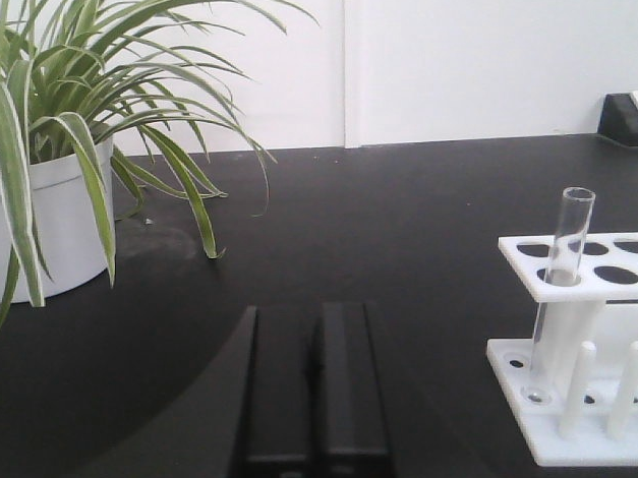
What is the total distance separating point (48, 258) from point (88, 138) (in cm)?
14.7

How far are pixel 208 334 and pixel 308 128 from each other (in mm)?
515

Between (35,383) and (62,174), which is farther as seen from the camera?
(62,174)

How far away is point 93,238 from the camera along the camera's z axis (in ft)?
1.530

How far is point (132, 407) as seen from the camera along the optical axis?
33.6cm

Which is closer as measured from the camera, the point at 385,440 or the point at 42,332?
the point at 385,440

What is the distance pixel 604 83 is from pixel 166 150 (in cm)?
73.1

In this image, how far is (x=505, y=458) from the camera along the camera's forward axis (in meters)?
0.298

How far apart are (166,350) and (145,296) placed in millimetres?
85

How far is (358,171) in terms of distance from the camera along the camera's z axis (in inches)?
28.97

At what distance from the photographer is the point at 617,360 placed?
0.329 metres

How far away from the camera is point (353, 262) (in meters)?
0.499

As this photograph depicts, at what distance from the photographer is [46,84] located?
392 millimetres

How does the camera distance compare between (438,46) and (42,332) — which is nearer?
(42,332)

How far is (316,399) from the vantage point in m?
0.087

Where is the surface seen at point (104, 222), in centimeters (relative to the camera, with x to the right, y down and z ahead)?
(-13.4, -1.1, 31.3)

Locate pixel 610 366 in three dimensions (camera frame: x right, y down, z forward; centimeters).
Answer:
(18.6, 8.1, 33.2)
